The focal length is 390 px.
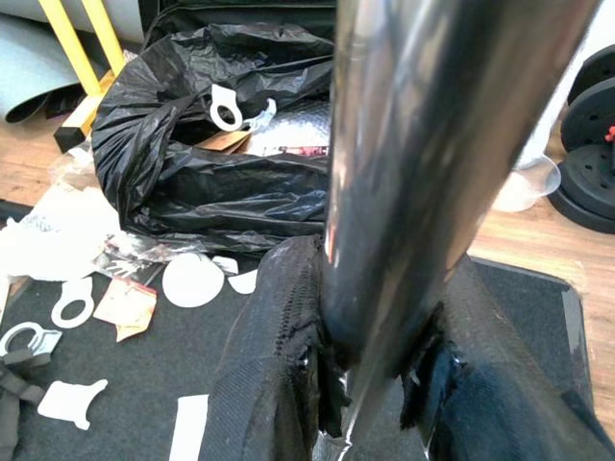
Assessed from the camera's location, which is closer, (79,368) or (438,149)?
(438,149)

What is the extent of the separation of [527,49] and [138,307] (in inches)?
27.52

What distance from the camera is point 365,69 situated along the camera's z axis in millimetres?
65

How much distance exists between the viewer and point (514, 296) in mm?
681

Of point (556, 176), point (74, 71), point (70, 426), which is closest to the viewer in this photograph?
point (70, 426)

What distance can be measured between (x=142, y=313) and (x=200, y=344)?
11.6 centimetres

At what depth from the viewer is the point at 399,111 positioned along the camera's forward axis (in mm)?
63

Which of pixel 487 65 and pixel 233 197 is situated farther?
pixel 233 197

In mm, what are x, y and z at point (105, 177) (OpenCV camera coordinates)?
(-325, -79, 620)

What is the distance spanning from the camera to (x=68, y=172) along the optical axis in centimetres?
86.3

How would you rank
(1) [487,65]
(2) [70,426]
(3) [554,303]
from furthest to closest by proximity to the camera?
(3) [554,303]
(2) [70,426]
(1) [487,65]

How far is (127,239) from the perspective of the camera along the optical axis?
0.727 m

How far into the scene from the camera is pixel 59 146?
94.7cm

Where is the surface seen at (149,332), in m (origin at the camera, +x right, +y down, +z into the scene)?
(-0.260, 0.172, 0.634)

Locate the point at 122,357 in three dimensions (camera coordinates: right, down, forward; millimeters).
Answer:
(-292, 205, 609)

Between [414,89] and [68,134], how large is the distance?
1.073 meters

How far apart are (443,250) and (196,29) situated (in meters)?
0.862

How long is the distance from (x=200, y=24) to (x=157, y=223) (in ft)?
1.395

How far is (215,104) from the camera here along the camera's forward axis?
75.6 centimetres

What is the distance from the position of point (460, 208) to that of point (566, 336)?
713 millimetres

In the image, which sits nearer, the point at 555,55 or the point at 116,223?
the point at 555,55

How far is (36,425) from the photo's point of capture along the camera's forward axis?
0.547 m

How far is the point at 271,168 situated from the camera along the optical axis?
61.2cm
